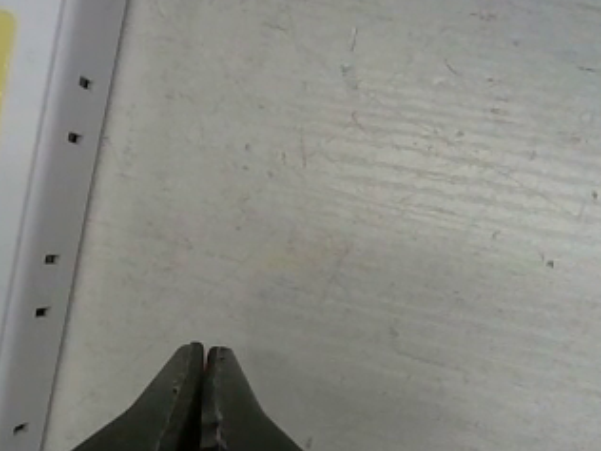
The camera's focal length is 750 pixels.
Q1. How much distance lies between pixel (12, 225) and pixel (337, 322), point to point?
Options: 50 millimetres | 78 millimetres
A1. 78 millimetres

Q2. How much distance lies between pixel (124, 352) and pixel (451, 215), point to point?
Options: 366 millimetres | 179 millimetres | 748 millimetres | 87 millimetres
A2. 87 millimetres

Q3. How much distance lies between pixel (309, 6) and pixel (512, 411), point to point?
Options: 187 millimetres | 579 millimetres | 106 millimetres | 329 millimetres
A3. 106 millimetres

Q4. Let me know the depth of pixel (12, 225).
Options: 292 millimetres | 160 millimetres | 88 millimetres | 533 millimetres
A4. 160 millimetres

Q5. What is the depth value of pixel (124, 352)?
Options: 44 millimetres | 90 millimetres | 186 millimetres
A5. 186 millimetres

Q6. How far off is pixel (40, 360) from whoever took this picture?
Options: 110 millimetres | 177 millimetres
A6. 177 millimetres

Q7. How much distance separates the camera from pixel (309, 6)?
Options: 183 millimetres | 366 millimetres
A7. 183 millimetres

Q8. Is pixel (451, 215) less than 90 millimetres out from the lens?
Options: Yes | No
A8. No

